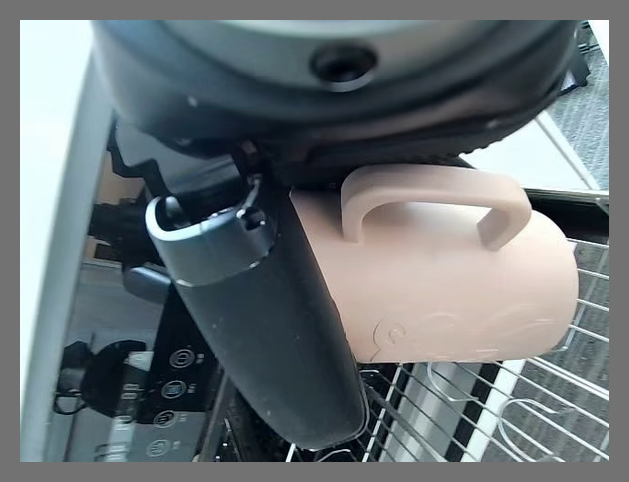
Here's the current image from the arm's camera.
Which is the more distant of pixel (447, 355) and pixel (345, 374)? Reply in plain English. From the camera's viewpoint, the farther of pixel (447, 355) and pixel (345, 374) is pixel (447, 355).
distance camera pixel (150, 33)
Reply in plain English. The distance from the camera to pixel (150, 33) is 1.5 inches.
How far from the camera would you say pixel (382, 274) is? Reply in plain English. Relative to the camera, pixel (382, 274) sits at a depth of 3.7 inches.
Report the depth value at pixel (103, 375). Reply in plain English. Pixel (103, 375) has a depth from the camera of 5.9 inches.
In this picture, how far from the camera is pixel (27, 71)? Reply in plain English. In camera coordinates, pixel (27, 71) has a depth of 3.8 inches.
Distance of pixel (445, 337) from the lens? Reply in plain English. In this image, the depth of pixel (445, 337) is roughly 4.0 inches.
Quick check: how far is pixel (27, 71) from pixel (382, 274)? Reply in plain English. The distance of pixel (27, 71) from pixel (382, 274) is about 5.7 inches.
